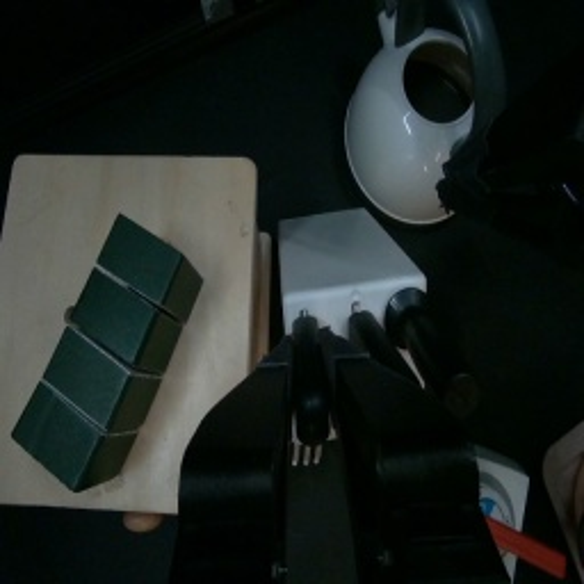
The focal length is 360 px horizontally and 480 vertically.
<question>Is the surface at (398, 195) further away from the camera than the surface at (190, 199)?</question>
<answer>Yes.</answer>
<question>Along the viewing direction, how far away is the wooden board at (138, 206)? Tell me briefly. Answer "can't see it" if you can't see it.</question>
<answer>Maybe 200 millimeters.</answer>
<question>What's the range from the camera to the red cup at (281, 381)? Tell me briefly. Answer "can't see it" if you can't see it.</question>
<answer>can't see it</answer>
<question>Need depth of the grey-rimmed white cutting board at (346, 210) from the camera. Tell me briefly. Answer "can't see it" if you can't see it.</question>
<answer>can't see it</answer>
